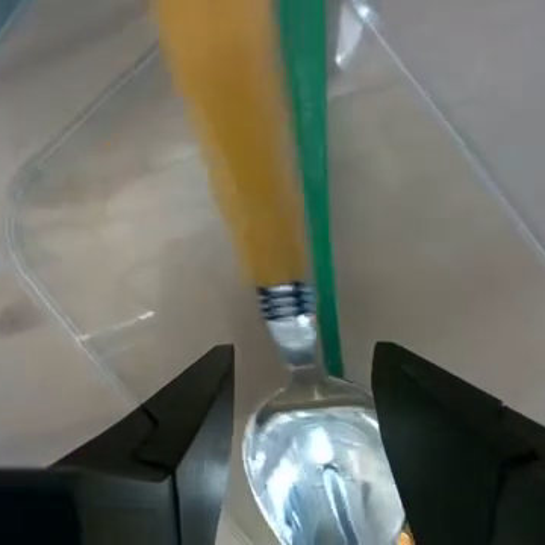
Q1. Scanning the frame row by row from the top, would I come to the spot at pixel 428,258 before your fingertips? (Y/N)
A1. Y

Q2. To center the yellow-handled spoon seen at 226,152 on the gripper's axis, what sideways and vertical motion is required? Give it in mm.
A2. Left by 19mm, up by 43mm

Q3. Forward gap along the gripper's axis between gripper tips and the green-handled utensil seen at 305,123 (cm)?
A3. 4cm

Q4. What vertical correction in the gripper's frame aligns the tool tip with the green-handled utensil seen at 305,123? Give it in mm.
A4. Up by 49mm

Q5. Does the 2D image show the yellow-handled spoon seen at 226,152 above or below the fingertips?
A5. Above

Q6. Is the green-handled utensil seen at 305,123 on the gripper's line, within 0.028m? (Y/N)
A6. N

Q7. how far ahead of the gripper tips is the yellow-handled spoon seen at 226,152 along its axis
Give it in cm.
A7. 3cm

